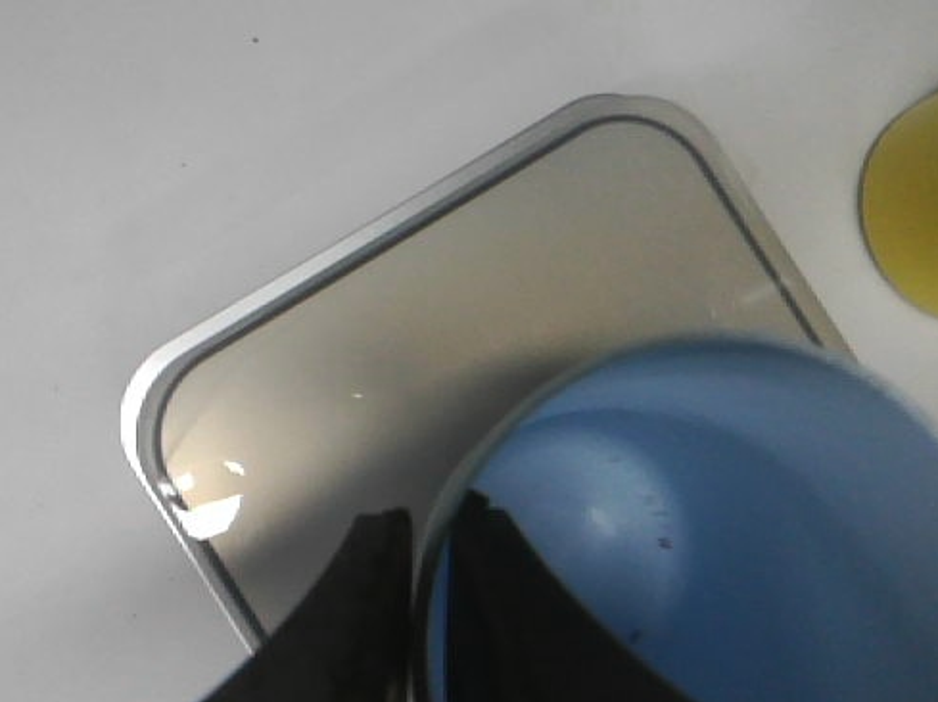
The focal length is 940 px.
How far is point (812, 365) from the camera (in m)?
0.160
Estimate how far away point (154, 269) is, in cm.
22.3
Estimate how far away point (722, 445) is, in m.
0.179
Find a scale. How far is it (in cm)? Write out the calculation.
Pixel: (332, 397)
Endpoints: (156, 503), (754, 206)
Apparent size = √((754 − 156)² + (503 − 206)²) = 668 px
Physical size ≈ 14.0 cm
Distance from the camera = focal length × physical size ÷ apparent size = 940 × 14.0 ÷ 668 = 19.7 cm
